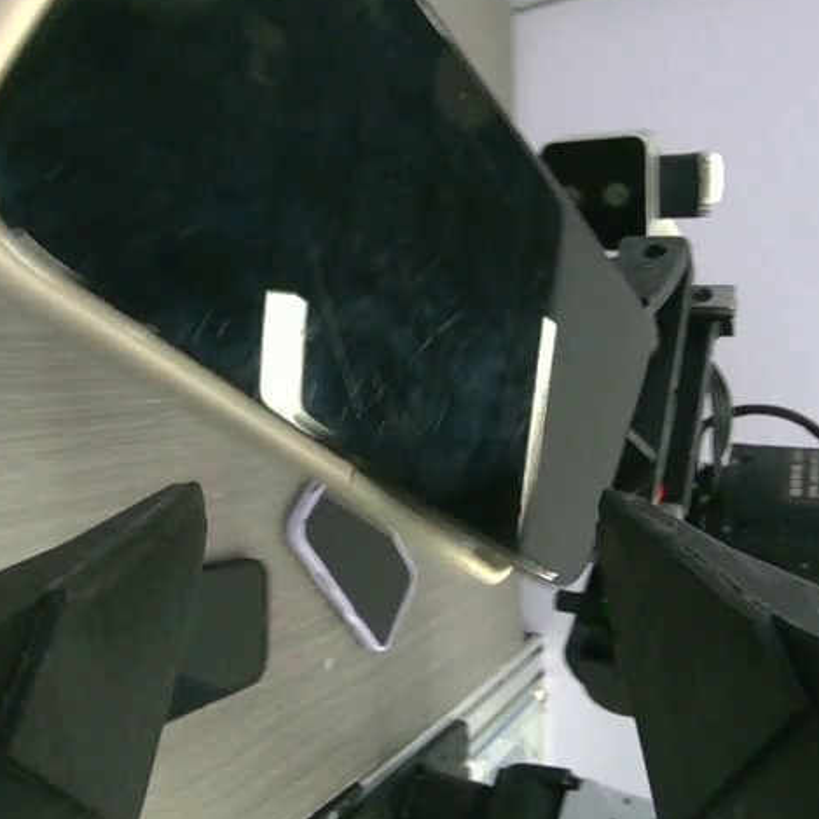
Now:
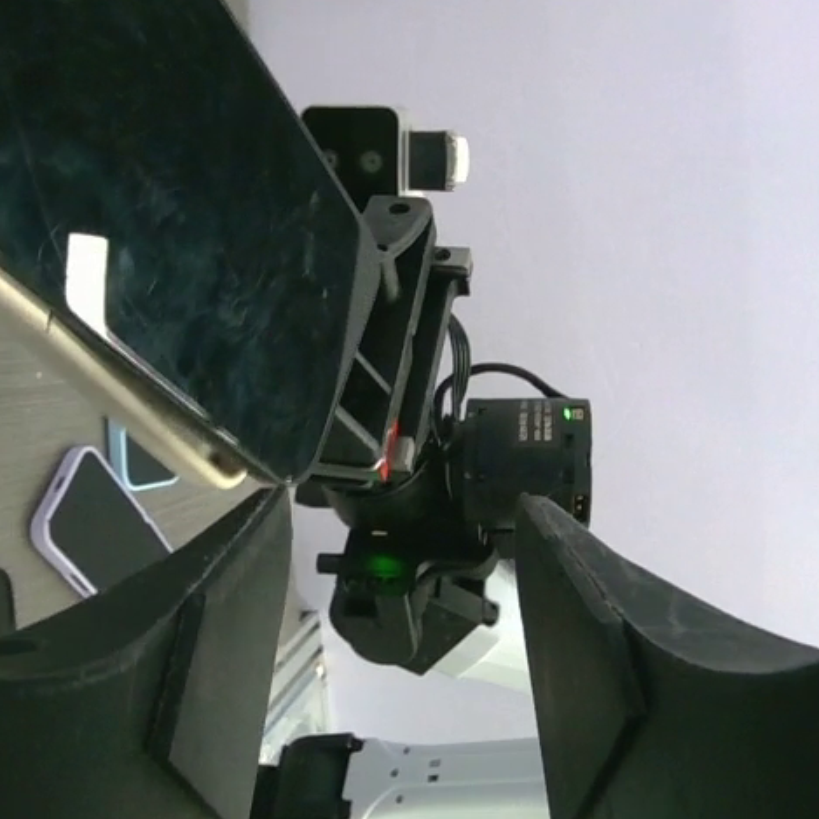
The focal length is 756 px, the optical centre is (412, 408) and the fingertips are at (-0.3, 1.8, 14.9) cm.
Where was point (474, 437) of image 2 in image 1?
[736, 488]
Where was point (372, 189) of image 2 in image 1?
[623, 231]
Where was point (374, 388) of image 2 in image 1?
[639, 458]
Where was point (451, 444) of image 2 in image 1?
[710, 496]
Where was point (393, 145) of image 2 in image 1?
[641, 175]
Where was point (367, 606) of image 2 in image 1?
[605, 652]
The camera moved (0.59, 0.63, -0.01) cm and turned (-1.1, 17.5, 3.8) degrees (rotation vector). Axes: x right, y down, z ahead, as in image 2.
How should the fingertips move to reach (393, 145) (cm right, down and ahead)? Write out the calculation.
Same point in image 1: (641, 175)
Lens distortion: too large to triangulate
Depth by eye ~ 29.1 cm
Right of the camera = (x - centre x) * depth / focal length = (393 - 412) * 29.1 / 756 = -0.7 cm
Down from the camera = (y - centre y) * depth / focal length = (145 - 408) * 29.1 / 756 = -10.1 cm
From the fingertips = (right, down, depth) - fingertips = (-0.7, -10.1, 29.1) - (-0.3, 1.8, 14.9) = (-0.4, -11.9, 14.2) cm
Between the fingers? no
